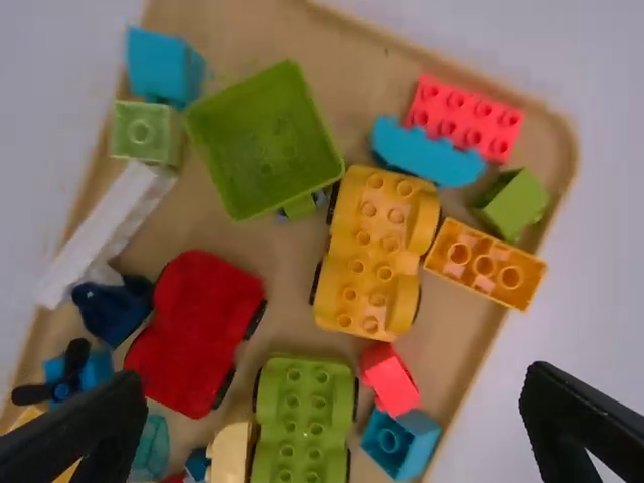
Q: Would the tan tray seen at column 453, row 342 be farther from the viewpoint than the surface at column 58, row 418?
A: yes
Q: Estimate how far from the lens the surface at column 566, row 32 is.
A: ~23.4 cm
Q: Please determine how far apart the tan tray seen at column 453, row 342 and the surface at column 259, row 445 are.
A: ~13.7 cm
Q: Depth of the surface at column 600, row 350 from the viewer?
A: ~25.0 cm
Q: If I'm looking through this camera, how far away is the surface at column 305, row 359?
A: ~23.6 cm
